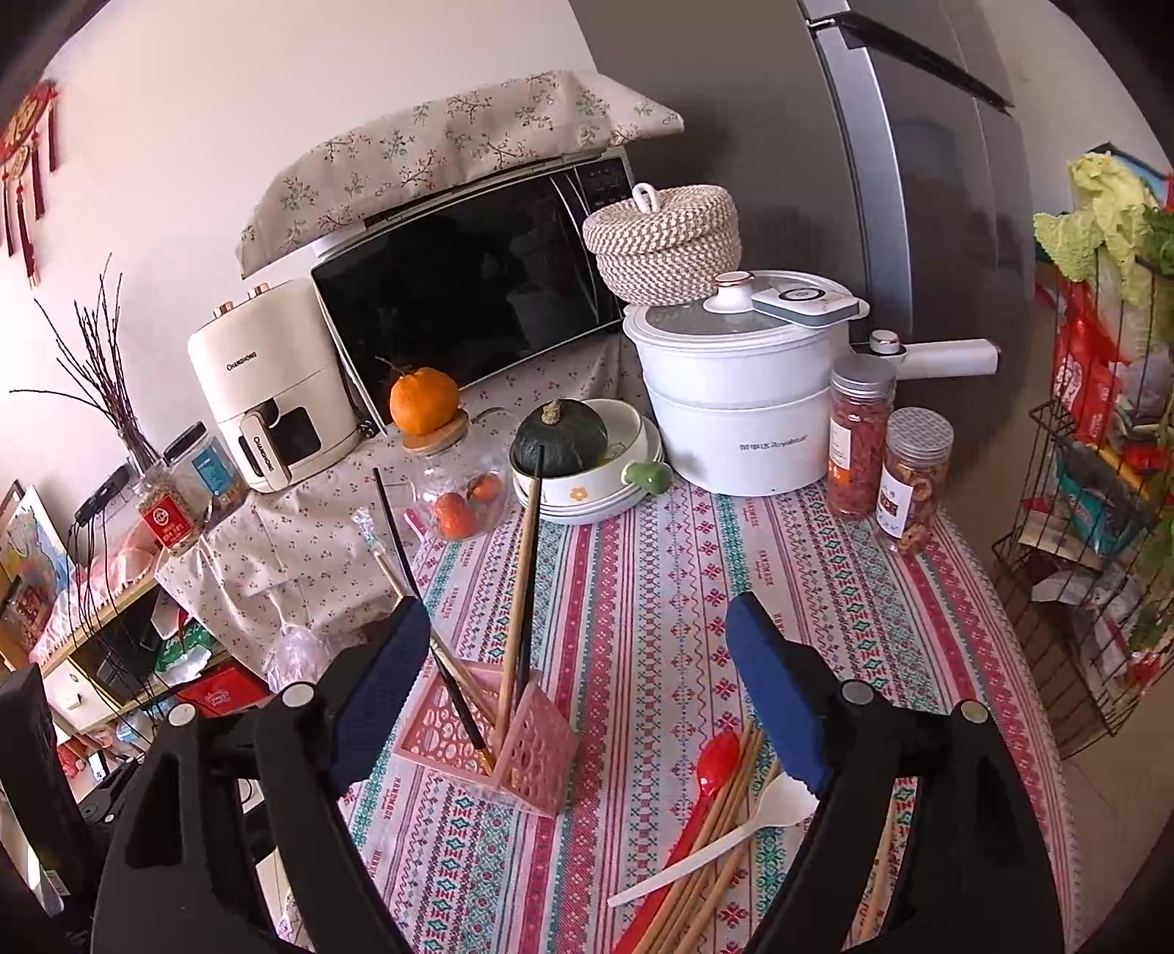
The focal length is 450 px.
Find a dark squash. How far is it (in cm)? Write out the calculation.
Location: (569, 432)
Opposite edges: (514, 438), (607, 438)
Size in the image = 607 - 514 = 93 px
Actual size ≈ 9.7 cm
Depth = focal length · actual size / size in the image = 450 · 9.7 / 93 = 46.9 cm
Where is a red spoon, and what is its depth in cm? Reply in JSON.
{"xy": [719, 753], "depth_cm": 25.0}
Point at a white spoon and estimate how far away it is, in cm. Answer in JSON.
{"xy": [784, 803], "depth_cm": 20.8}
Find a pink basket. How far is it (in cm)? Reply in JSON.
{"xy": [532, 773], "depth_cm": 23.2}
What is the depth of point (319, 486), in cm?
60.9
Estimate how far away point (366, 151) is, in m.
0.382
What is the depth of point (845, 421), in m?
0.325
